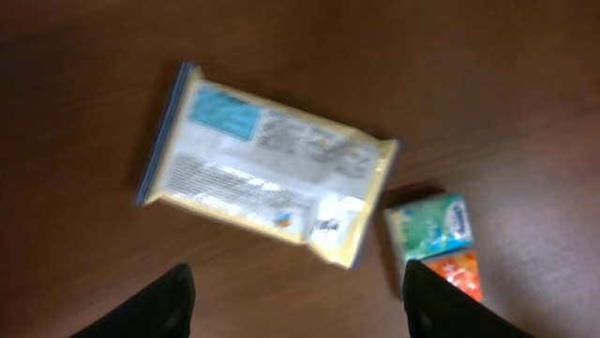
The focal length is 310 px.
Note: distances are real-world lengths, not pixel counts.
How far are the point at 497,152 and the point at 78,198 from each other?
43.6cm

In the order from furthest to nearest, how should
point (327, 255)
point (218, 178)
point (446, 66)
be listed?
point (446, 66) > point (327, 255) > point (218, 178)

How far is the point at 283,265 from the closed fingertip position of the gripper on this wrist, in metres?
0.229

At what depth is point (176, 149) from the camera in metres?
0.273

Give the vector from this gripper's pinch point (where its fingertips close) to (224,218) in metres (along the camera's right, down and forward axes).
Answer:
(-0.070, 0.011, 0.187)

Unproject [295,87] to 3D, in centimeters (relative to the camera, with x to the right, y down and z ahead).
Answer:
(-0.6, -8.3, 31.0)

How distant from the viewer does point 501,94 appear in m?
0.325

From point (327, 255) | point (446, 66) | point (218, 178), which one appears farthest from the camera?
point (446, 66)

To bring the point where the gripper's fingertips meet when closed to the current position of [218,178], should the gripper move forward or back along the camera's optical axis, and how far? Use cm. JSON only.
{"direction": "forward", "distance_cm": 18.0}

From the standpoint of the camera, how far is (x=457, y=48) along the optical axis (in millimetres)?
321

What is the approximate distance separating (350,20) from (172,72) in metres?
0.189

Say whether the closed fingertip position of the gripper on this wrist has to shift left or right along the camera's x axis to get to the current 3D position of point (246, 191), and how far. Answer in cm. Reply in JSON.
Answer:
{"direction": "left", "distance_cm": 5.0}

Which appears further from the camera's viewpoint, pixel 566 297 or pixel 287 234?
pixel 566 297

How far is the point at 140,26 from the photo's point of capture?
0.983 feet

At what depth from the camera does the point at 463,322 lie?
0.203 ft

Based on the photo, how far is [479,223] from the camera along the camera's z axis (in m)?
0.327

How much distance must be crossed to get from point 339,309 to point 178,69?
0.972 feet

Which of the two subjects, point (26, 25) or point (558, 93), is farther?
point (558, 93)

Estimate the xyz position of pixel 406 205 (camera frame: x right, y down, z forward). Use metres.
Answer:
(0.110, 0.037, 0.319)

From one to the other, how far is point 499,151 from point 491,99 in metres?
0.057

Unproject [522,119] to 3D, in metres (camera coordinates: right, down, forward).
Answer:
(0.240, -0.054, 0.327)

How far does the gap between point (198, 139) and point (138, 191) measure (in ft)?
0.295

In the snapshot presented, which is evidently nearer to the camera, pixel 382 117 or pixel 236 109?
pixel 236 109

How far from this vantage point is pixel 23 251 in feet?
0.973

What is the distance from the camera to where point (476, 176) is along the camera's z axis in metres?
0.325

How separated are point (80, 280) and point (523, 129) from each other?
1.601 ft

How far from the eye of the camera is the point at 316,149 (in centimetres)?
28.5
